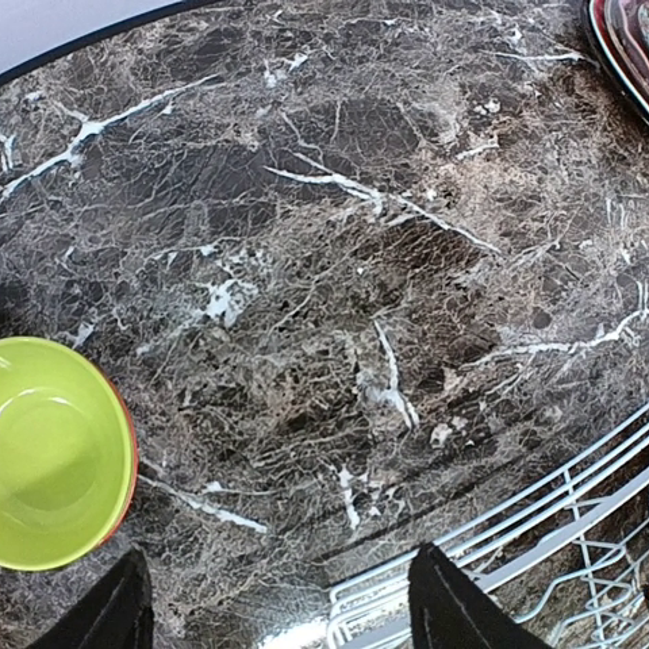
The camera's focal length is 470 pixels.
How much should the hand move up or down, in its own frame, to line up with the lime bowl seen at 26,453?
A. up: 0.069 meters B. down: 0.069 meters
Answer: B
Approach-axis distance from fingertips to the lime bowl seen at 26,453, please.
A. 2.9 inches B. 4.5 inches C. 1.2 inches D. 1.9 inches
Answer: B
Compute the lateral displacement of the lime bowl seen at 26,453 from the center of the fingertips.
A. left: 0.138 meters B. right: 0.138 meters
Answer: A
